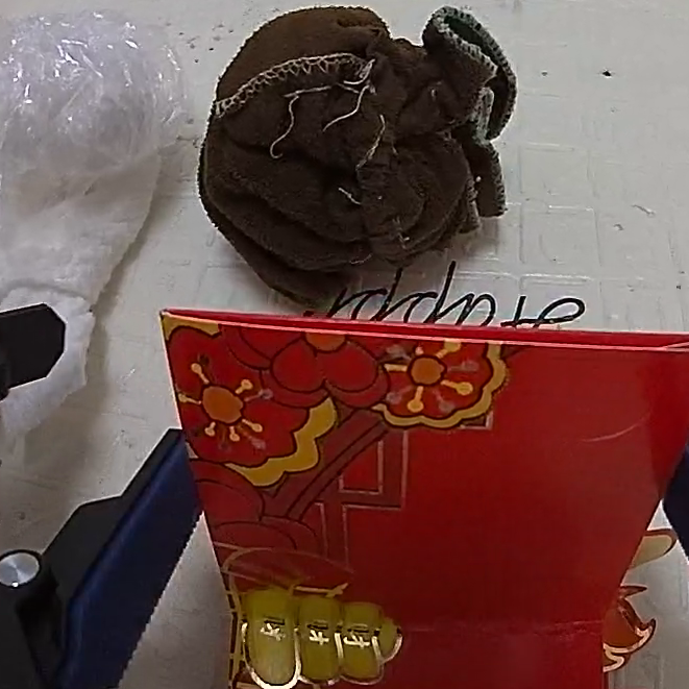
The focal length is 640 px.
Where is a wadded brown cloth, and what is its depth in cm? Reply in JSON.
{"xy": [350, 141], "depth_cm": 13.6}
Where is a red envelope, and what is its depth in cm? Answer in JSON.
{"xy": [425, 512], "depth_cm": 11.0}
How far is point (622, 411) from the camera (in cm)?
10.0
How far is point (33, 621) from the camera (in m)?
0.060
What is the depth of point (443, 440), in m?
0.102
